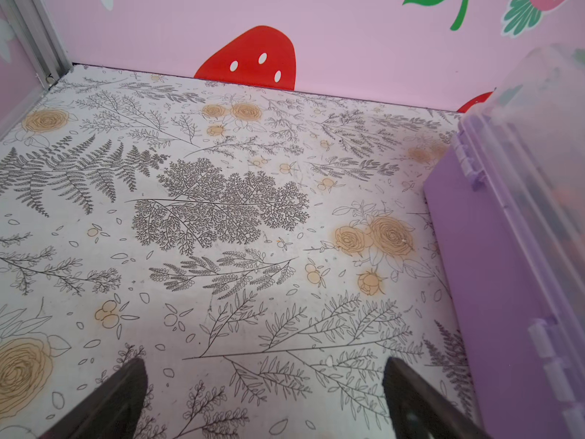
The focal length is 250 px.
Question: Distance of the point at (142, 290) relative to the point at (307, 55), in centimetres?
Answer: 37.1 cm

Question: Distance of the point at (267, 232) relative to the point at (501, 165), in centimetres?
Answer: 17.3 cm

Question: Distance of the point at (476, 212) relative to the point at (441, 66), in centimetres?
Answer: 31.6 cm

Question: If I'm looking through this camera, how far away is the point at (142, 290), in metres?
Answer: 0.159 m

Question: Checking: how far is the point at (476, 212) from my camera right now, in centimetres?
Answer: 19.6 cm

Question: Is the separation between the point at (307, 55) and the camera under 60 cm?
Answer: yes

